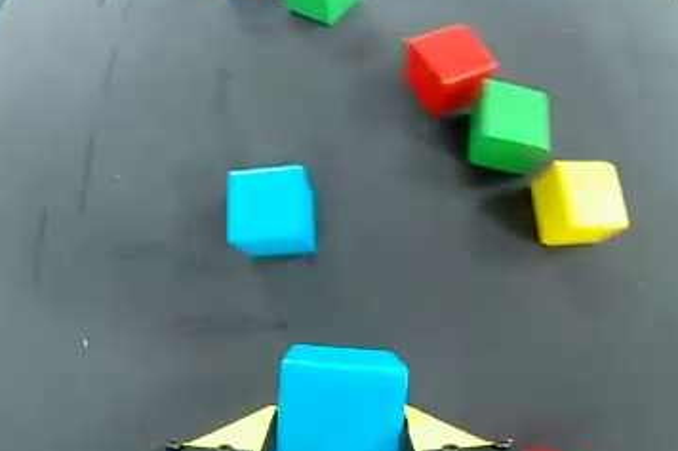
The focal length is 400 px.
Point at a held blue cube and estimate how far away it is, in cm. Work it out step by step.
Position in the image: (339, 406)
Edges: (277, 408), (405, 417)
Size in pixels = √((405 - 277)² + (417 - 408)²) = 128 px
Actual size ≈ 3.1 cm
Distance from the camera = focal length × actual size / size in pixels = 400 × 3.1 / 128 = 9.7 cm
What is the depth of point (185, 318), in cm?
17.7
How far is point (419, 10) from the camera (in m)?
0.20
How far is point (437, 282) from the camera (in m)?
0.17
